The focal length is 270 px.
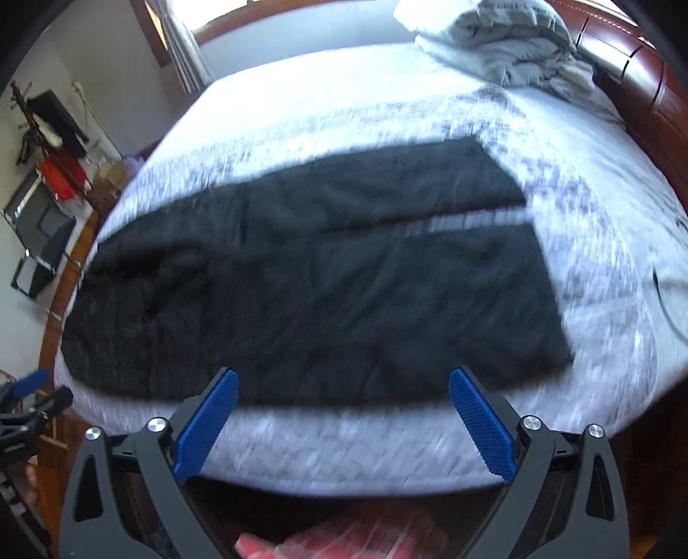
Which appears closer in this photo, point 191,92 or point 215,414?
point 215,414

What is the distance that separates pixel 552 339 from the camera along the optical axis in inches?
8.92

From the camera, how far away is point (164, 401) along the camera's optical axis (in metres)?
0.274

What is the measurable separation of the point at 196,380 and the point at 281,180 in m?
0.334

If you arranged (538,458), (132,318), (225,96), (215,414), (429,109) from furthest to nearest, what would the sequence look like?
(225,96) > (429,109) > (132,318) > (215,414) > (538,458)

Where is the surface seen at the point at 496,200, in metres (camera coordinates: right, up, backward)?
(0.223, 0.135, -0.323)

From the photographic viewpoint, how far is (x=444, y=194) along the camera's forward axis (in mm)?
344

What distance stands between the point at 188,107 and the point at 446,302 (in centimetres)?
238.4

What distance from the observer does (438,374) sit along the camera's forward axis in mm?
244

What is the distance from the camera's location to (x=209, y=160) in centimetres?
56.5

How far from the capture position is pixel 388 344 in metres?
0.267

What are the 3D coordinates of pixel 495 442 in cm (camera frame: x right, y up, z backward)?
(5.1, -5.1, -6.8)

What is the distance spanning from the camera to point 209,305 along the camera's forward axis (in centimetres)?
31.5

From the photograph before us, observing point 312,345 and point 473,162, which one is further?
point 473,162

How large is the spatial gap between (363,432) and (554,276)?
30.5 cm

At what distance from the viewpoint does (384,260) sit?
1.025 ft

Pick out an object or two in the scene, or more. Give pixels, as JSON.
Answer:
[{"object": "black cable", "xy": [655, 281]}]

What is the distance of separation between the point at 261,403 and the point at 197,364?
9.9 cm
